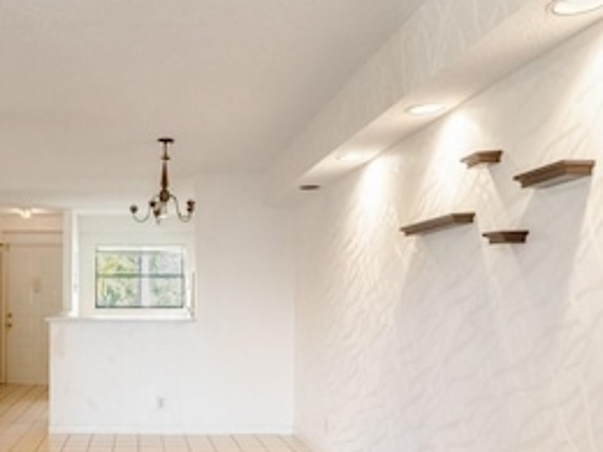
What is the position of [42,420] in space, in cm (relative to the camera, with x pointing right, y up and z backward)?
(-254, -193, -601)

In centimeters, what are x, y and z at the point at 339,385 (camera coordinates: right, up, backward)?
(23, -115, -481)

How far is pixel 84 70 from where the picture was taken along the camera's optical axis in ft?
10.3

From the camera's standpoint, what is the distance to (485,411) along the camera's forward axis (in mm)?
2871

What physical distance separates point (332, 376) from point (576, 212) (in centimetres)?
291

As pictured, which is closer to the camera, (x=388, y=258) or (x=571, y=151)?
(x=571, y=151)

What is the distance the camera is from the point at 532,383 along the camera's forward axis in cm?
257

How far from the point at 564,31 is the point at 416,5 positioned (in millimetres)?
601

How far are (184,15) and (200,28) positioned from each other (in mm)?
160

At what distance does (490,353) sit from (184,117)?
2.28 metres

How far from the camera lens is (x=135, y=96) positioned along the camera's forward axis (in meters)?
3.60

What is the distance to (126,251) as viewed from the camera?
8950 mm

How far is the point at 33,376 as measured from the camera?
855 cm

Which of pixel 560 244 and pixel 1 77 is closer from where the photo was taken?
pixel 560 244

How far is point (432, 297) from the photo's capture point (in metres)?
3.39

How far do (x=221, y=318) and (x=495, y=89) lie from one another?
147 inches

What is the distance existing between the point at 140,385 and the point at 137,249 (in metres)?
3.47

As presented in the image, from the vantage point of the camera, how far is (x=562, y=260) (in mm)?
2440

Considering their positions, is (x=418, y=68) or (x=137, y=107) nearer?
(x=418, y=68)

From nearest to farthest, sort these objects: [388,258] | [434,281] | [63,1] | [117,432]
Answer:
[63,1] < [434,281] < [388,258] < [117,432]

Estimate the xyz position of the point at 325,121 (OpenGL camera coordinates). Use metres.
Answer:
(0.10, 0.62, -4.14)

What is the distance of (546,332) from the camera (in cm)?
251

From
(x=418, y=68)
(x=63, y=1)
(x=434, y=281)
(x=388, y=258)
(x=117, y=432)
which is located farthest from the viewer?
(x=117, y=432)
